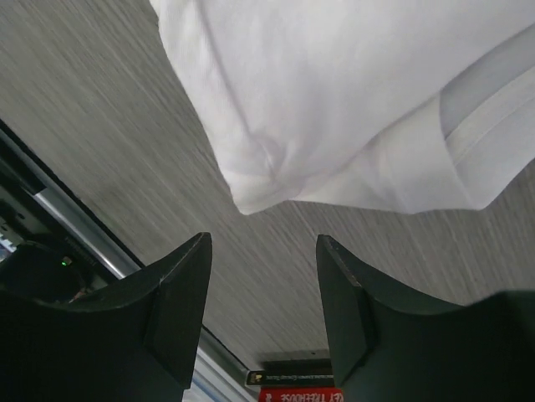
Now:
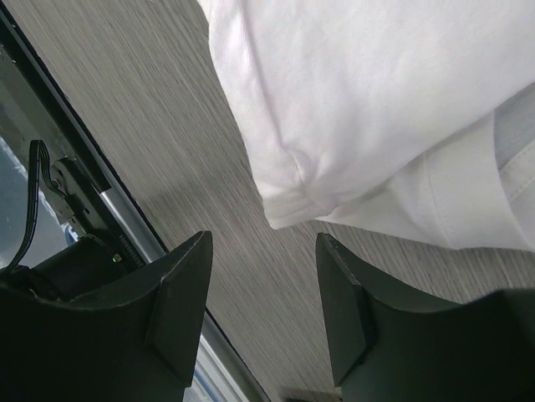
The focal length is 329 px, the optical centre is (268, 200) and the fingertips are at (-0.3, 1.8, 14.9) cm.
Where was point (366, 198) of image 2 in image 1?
[331, 176]
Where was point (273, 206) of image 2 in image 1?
[243, 194]
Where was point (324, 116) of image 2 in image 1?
[289, 104]
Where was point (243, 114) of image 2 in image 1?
[206, 106]
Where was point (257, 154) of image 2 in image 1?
[223, 145]
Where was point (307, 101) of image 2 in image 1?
[270, 90]
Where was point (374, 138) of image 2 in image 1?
[337, 122]
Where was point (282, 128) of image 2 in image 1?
[248, 118]
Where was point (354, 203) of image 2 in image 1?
[319, 183]
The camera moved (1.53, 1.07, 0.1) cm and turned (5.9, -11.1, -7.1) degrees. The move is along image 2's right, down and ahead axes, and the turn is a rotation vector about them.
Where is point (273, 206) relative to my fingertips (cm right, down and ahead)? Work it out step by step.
Same point in image 1: (243, 194)
Lens distortion: small
With the camera's turn undone = (243, 194) rotated by (-5.9, 11.1, 7.1) degrees = (306, 229)
Parallax in x = 306 - 273 = 33 px
Pixels from centre = 306 - 268 = 38 px
Depth = (focal length * move right - pixels from centre * move ahead) / parallax = (329 * 1.53 - 38 * 0.1) / 33 = (503.37 - 3.8) / 33 = 499.57 / 33 = 15.1 cm
Right of the camera = (x - centre x) * depth / focal length = (273 - 268) * 15.1 / 329 = 0.2 cm
Down from the camera = (y - centre y) * depth / focal length = (206 - 200) * 15.1 / 329 = 0.3 cm
Offset = (right, down, depth) - fingertips = (0.2, 0.3, 15.1) - (-0.3, 1.8, 14.9) = (0.5, -1.5, 0.2) cm
Between the fingers? maybe
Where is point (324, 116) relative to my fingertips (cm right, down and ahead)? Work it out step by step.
Same point in image 1: (289, 104)
Lens distortion: small
With the camera's turn undone = (289, 104) rotated by (-5.9, 11.1, 7.1) degrees = (363, 144)
Parallax in x = 363 - 324 = 39 px
Pixels from centre = 363 - 268 = 95 px
Depth = (focal length * move right - pixels from centre * move ahead) / parallax = (329 * 1.53 - 95 * 0.1) / 39 = (503.37 - 9.5) / 39 = 493.87 / 39 = 12.7 cm
Right of the camera = (x - centre x) * depth / focal length = (324 - 268) * 12.7 / 329 = 2.2 cm
Down from the camera = (y - centre y) * depth / focal length = (116 - 200) * 12.7 / 329 = -3.2 cm
Offset = (right, down, depth) - fingertips = (2.2, -3.2, 12.7) - (-0.3, 1.8, 14.9) = (2.5, -5.0, -2.2) cm
Between the fingers? no
